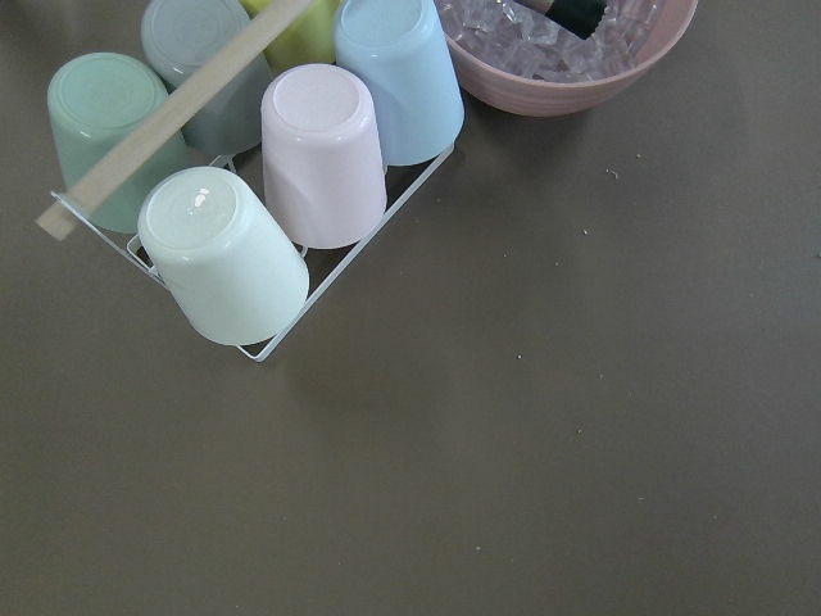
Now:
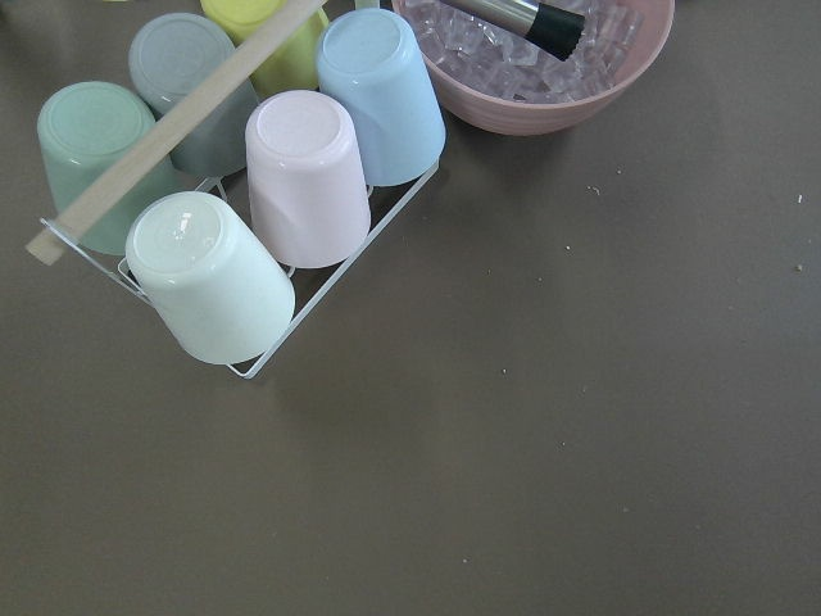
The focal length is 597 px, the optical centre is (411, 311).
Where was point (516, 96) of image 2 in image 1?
[535, 76]
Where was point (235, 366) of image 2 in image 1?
[246, 348]
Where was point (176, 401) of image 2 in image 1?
[186, 382]
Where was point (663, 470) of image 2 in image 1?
[680, 459]
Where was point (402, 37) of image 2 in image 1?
[423, 10]
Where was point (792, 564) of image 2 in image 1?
[808, 555]
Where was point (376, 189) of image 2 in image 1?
[391, 168]
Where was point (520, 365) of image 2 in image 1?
[535, 350]
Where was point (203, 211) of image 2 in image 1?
[218, 186]
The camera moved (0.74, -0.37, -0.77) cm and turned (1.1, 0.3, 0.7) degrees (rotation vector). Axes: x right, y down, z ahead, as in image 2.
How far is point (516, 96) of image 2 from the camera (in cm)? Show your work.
Same point in image 1: (535, 76)
Lens distortion: small
With the camera's turn undone = (535, 76) rotated by (-1.1, -0.3, -0.7) degrees = (528, 88)
Disparity in x = 528 - 516 = 12 px
Pixels from centre = 528 - 411 = 117 px
Depth = (focal length × move right - pixels from centre × move ahead) / disparity = (597 × 0.74 - 117 × (-0.77)) / 12 = (441.78 - (-90.09)) / 12 = 531.87 / 12 = 44.3 cm
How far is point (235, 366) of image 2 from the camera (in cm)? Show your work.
Same point in image 1: (246, 348)
Lens distortion: small
With the camera's turn undone = (246, 348) rotated by (-1.1, -0.3, -0.7) degrees = (243, 362)
Disparity in x = 243 - 235 = 8 px, too small to triangulate
Depth by eye ≈ 43.7 cm
